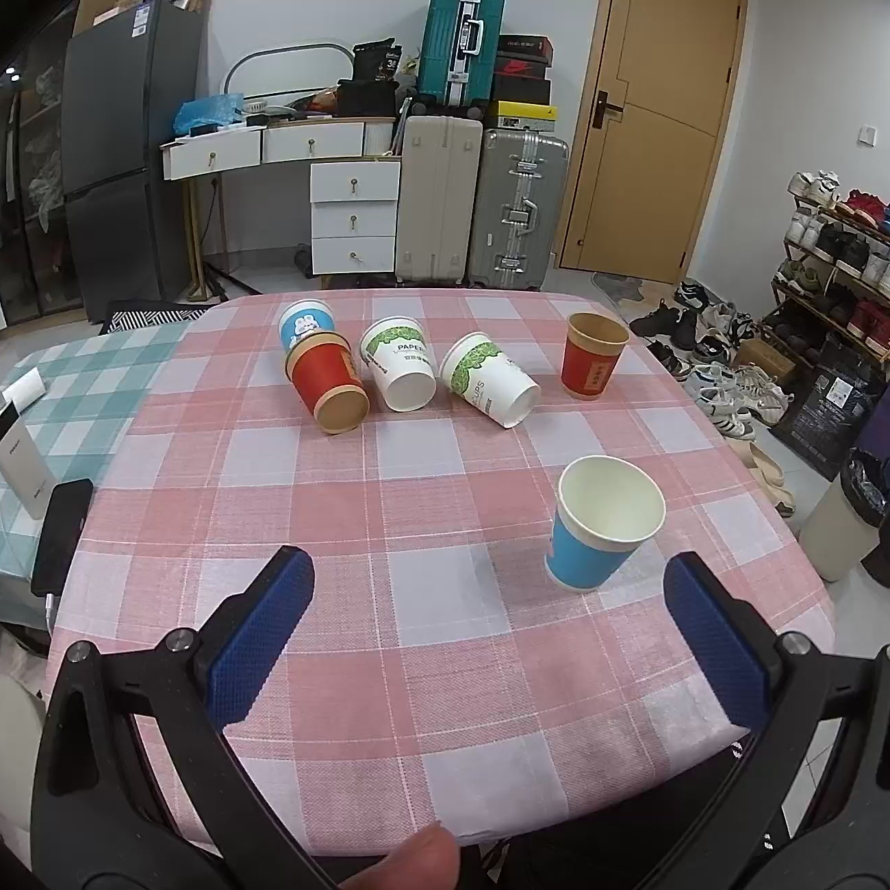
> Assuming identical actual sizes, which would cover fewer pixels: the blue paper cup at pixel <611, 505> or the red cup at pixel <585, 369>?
the red cup
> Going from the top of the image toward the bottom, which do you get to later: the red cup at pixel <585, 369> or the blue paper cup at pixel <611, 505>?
the blue paper cup
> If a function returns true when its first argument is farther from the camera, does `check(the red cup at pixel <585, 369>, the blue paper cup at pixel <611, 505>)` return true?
yes
